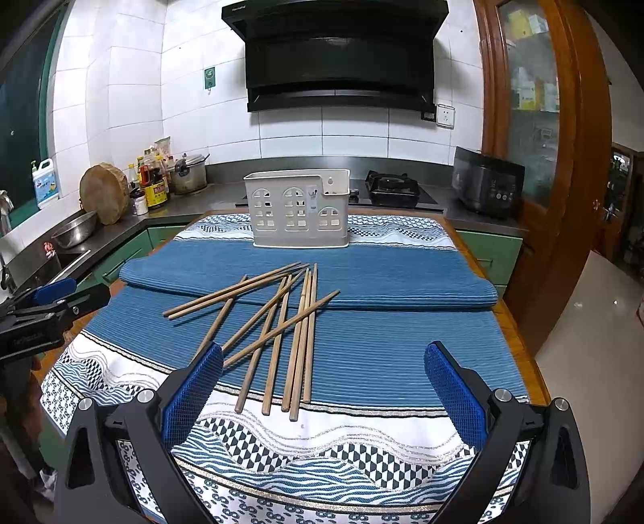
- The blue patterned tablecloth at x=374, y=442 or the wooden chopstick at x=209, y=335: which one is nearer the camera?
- The blue patterned tablecloth
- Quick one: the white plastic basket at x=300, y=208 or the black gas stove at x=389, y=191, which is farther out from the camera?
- The black gas stove
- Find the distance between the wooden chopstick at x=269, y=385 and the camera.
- About 9.2 inches
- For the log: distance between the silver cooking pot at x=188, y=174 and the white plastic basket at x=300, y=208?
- About 38.0 inches
